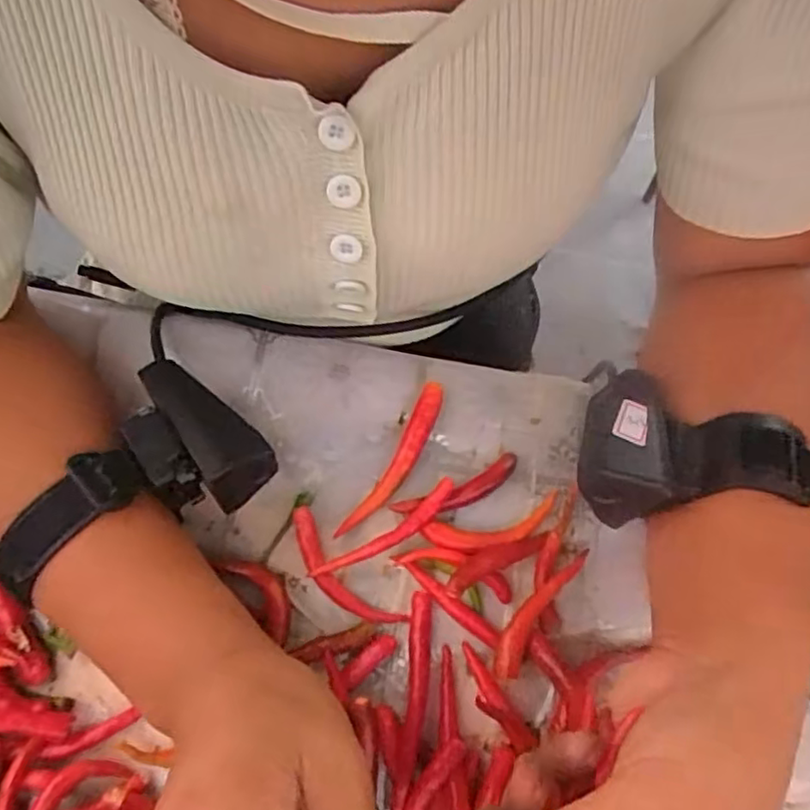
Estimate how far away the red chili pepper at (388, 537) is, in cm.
31.1
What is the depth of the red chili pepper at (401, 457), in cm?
32.4
